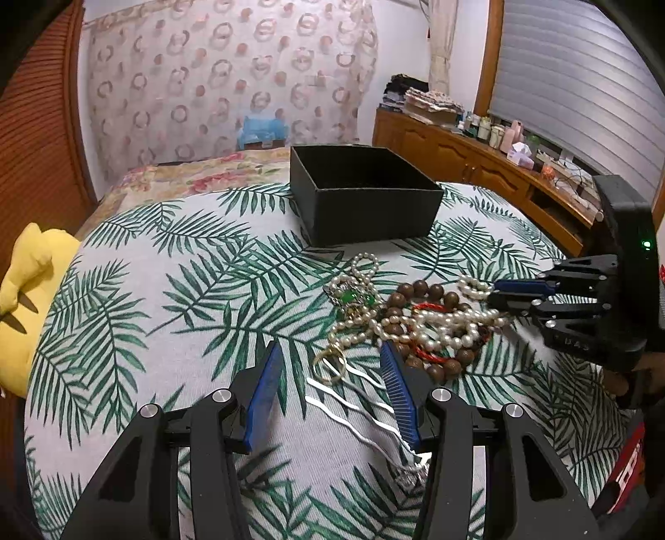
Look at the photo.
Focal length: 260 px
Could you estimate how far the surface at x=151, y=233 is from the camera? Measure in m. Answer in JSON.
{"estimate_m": 0.225}

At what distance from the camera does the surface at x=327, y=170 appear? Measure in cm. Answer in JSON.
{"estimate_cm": 29.3}

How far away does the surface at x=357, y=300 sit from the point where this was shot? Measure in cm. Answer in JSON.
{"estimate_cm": 18.0}

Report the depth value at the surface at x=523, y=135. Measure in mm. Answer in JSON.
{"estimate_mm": 1061}

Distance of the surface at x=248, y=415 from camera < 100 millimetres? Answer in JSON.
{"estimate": true}

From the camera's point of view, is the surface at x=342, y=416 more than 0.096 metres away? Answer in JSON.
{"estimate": true}

